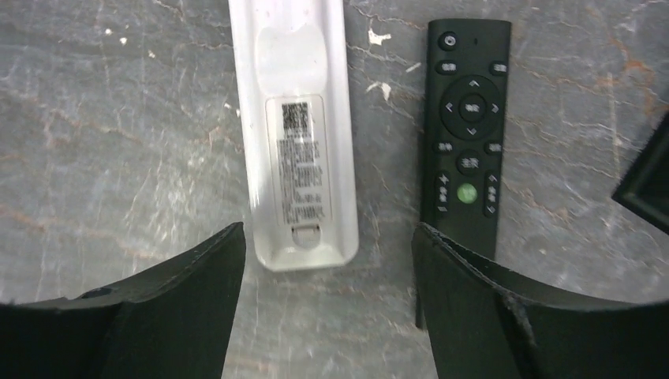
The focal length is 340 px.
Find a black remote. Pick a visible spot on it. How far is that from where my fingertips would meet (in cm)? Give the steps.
Where the fingertips would meet: pixel (329, 229), depth: about 15.0 cm
Black remote: pixel (468, 43), depth: about 15.3 cm
Ahead = object depth - fingertip depth = 15.3 - 15.0 = 0.3 cm
Right of the fingertips: about 6.3 cm
Down from the fingertips: about -8.3 cm
Total distance = sqrt(ahead^2 + right^2 + down^2) = sqrt(0.3^2 + 6.3^2 + (-8.3)^2) = 10.4 cm
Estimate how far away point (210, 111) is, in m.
0.163
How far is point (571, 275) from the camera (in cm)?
18.8
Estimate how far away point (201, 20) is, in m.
0.157
